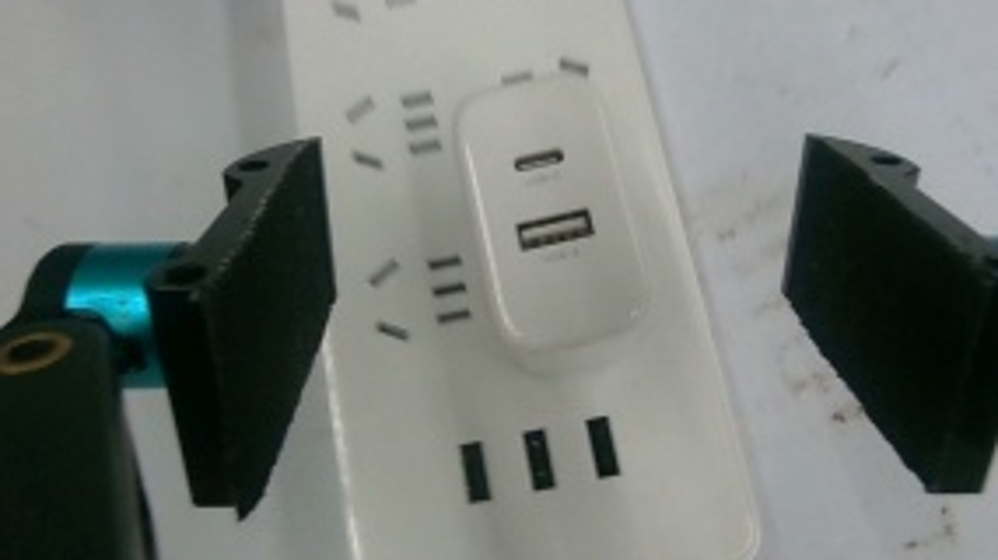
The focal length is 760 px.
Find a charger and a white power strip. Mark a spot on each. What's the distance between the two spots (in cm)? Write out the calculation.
Charger: at (548, 208), depth ≈ 17.8 cm
White power strip: at (541, 442), depth ≈ 16.3 cm
Gap in the image plane ≈ 5.1 cm
Depth gap = 17.8 − 16.3 = 1.5 cm
Straight-line distance = √(gap in the image plane² + depth gap²) = √(5.1² + 1.5²) = 5.3 cm
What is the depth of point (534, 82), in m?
0.19
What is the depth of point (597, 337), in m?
0.17
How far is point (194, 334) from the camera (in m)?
0.07
